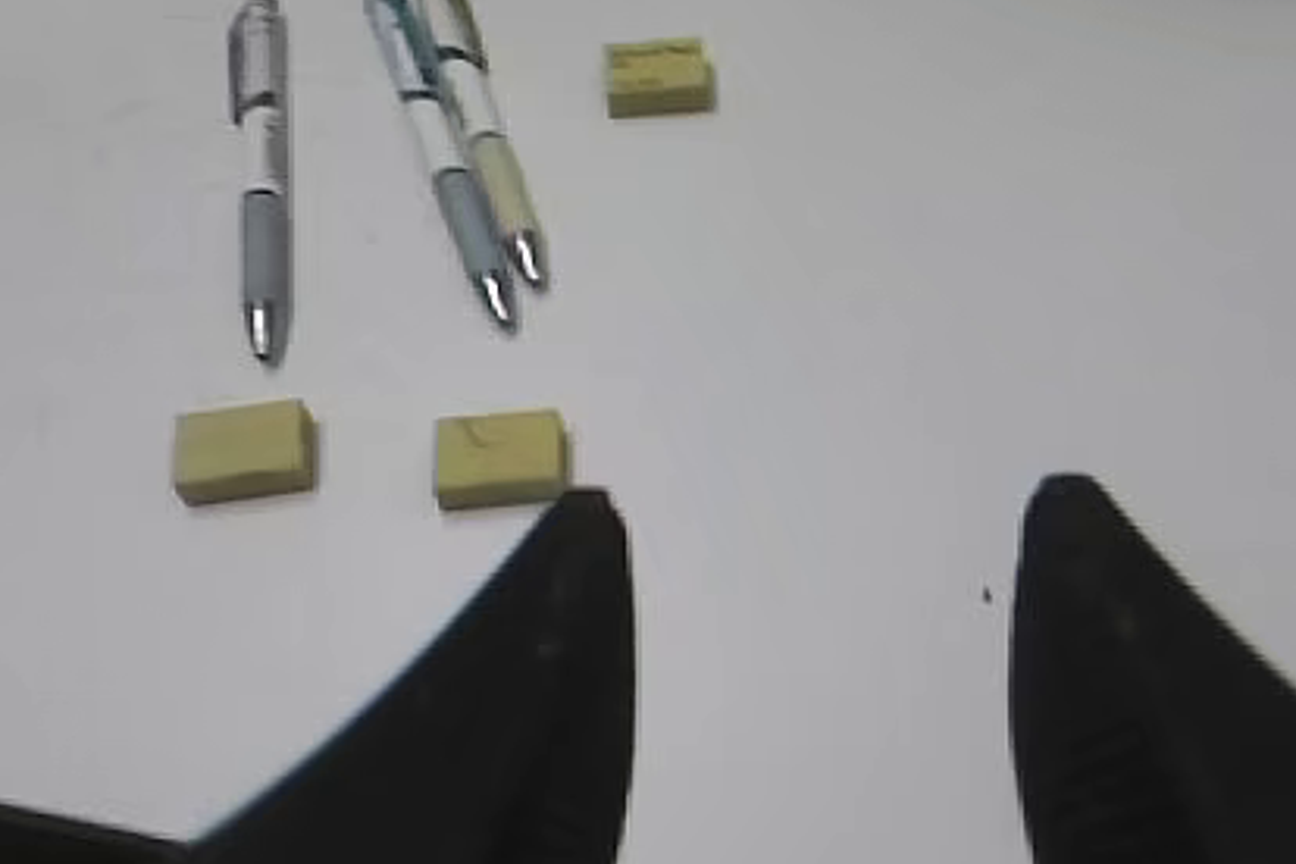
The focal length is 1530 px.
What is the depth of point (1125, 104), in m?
0.46
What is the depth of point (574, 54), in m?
0.47
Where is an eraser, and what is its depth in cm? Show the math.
Pixel: (499, 461)
Edges: (436, 466), (570, 453)
Apparent size = √((570 − 436)² + (466 − 453)²) = 135 px
True size ≈ 3.2 cm
Distance = focal length × true size / apparent size = 1530 × 3.2 / 135 = 36.3 cm
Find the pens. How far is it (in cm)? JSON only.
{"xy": [446, 148], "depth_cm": 44.0}
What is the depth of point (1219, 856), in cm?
7.3
